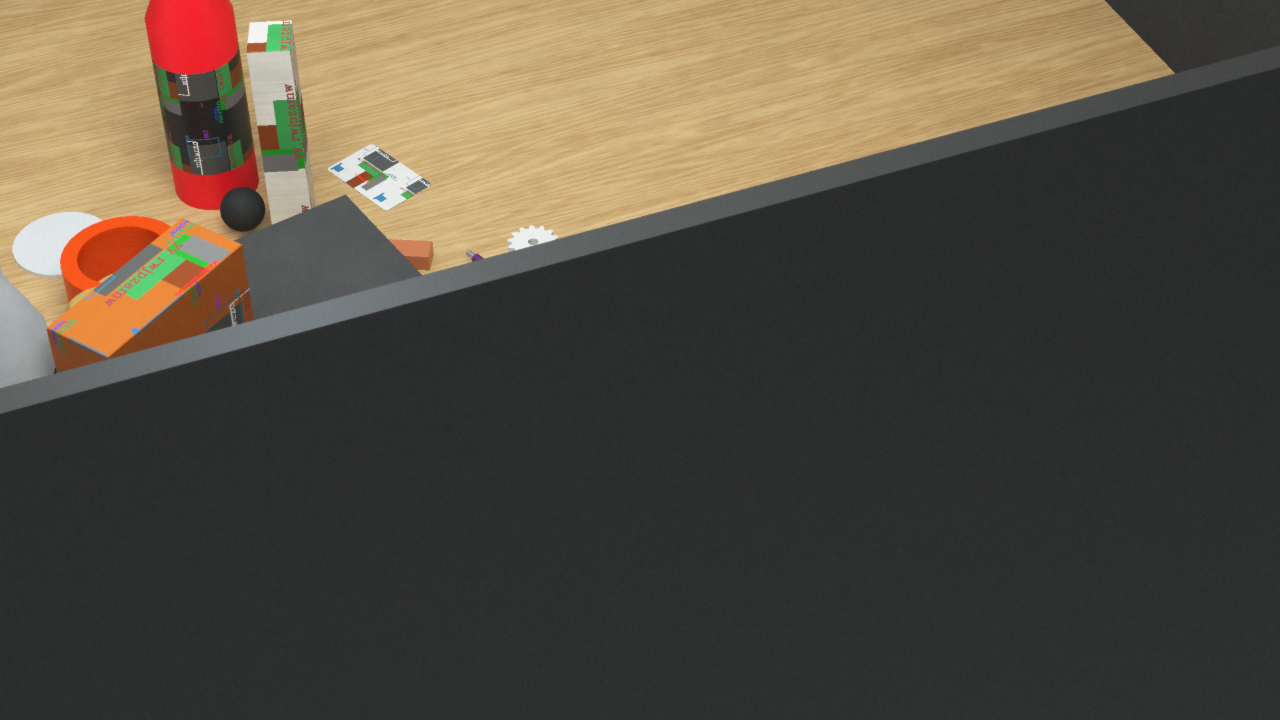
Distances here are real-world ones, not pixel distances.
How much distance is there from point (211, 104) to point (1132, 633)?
0.90m

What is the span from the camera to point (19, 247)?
7.159 ft

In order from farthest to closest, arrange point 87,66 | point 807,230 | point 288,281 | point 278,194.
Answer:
point 87,66, point 278,194, point 288,281, point 807,230

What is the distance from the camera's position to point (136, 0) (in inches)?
97.25

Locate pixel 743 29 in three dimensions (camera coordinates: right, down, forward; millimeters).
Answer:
(101, -323, 2419)

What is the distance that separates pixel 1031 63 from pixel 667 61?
0.35 metres

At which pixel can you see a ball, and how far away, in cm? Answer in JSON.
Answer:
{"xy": [242, 209], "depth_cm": 217.2}

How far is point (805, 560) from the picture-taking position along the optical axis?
1676mm

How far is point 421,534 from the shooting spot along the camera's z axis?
4.970 feet

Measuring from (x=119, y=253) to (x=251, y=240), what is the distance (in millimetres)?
163

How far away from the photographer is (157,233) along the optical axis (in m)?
2.12

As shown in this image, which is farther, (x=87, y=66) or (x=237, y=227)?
(x=87, y=66)

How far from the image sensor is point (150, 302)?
180.9 centimetres

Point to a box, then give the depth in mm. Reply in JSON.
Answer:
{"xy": [280, 118], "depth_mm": 2109}

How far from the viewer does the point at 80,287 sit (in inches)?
81.64

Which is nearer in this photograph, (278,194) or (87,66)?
(278,194)

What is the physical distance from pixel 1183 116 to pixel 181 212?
1.01 meters

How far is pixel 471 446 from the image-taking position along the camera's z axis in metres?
1.48

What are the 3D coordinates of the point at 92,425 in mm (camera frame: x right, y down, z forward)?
(-301, 36, 1359)
